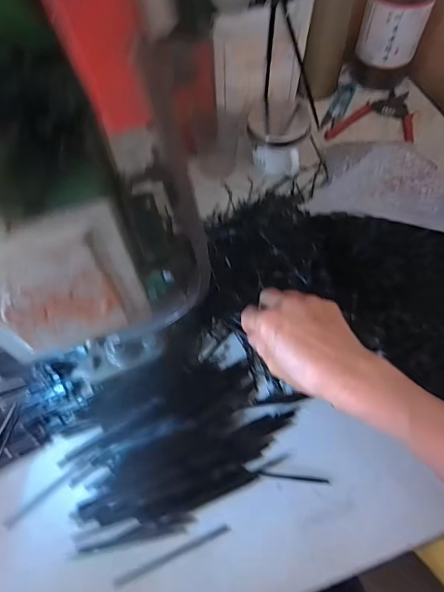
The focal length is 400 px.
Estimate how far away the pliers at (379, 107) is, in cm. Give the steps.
Edges: (325, 132), (414, 135)
Physical size across the view: about 12.3 cm
Size in pixels = sqrt((414 - 325)^2 + (135 - 132)^2) = 89 px
Depth = focal length * physical size / size in pixels = 400 * 12.3 / 89 = 55.3 cm
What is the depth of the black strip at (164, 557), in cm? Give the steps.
Edges: (113, 585), (229, 527)
Physical size across the view: about 10.7 cm
Size in pixels = sqrt((229 - 113)^2 + (585 - 527)^2) = 130 px
Depth = focal length * physical size / size in pixels = 400 * 10.7 / 130 = 32.9 cm
